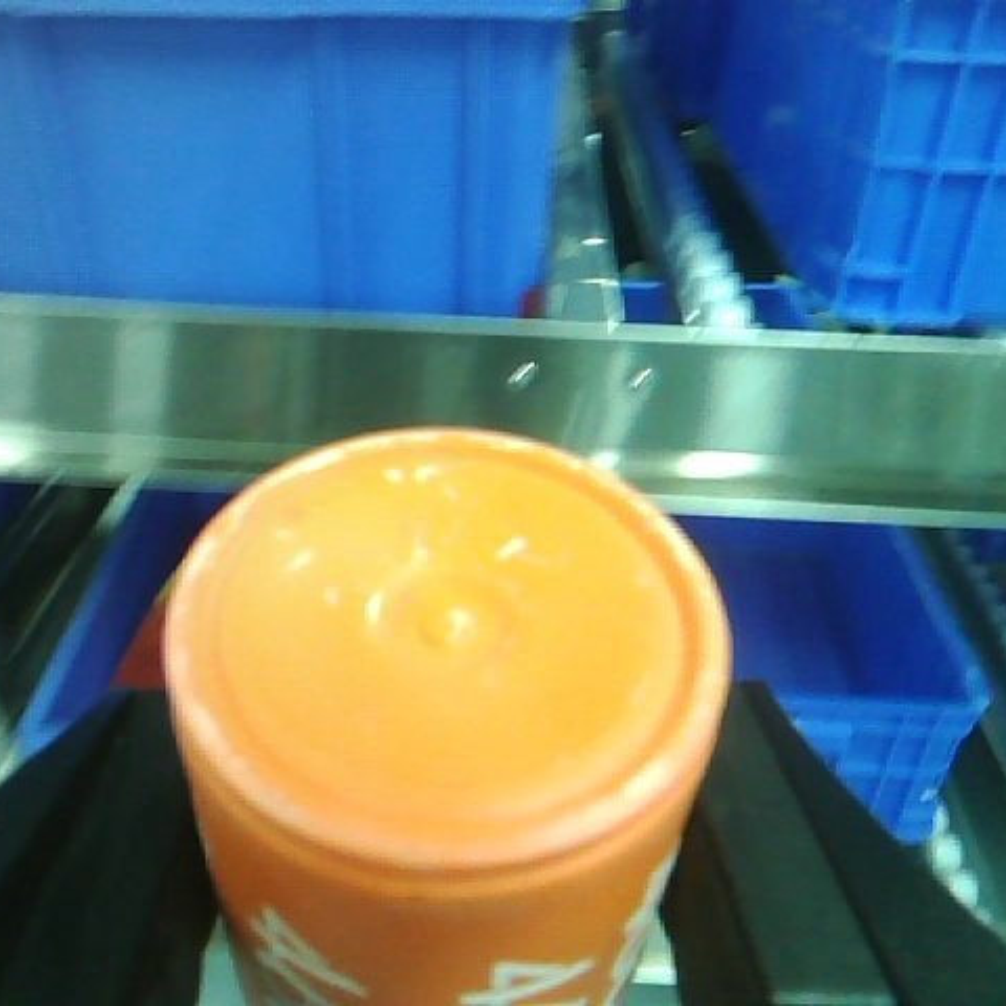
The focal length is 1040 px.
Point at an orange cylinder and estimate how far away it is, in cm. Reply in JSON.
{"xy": [447, 644], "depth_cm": 8.5}
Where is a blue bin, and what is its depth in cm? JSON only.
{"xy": [223, 151], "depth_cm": 44.5}
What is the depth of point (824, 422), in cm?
50.6
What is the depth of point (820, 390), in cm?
50.1
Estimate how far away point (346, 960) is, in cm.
8.1
